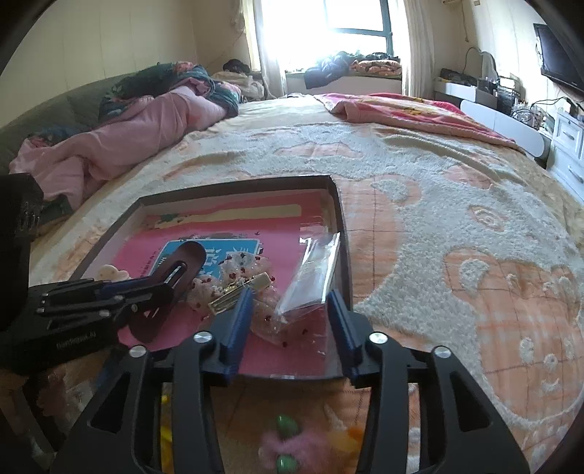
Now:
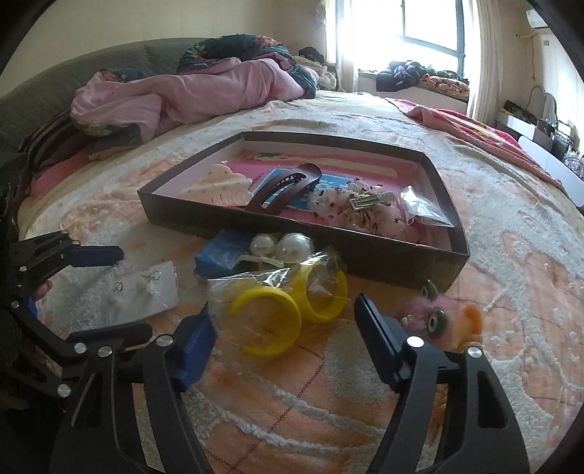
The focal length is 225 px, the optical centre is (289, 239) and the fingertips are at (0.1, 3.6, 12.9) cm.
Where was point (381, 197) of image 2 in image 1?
[249, 286]
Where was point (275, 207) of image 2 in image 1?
[160, 312]
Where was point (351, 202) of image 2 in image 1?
[210, 306]
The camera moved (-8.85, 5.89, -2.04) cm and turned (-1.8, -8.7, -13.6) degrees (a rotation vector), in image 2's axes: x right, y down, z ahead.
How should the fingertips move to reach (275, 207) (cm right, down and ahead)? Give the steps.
In image 1: (160, 312)
Lens distortion: too large to triangulate
Depth by eye ~ 19.1 cm
Right of the camera = (x - centre x) * depth / focal length = (275 - 289) * 19.1 / 225 = -1.2 cm
Down from the camera = (y - centre y) * depth / focal length = (207 - 239) * 19.1 / 225 = -2.7 cm
From the fingertips = (right, down, depth) - fingertips = (-1.2, -2.7, 19.1) - (0.1, 3.6, 12.9) = (-1.3, -6.3, 6.2) cm
Would closing now pinch that exact spot? no
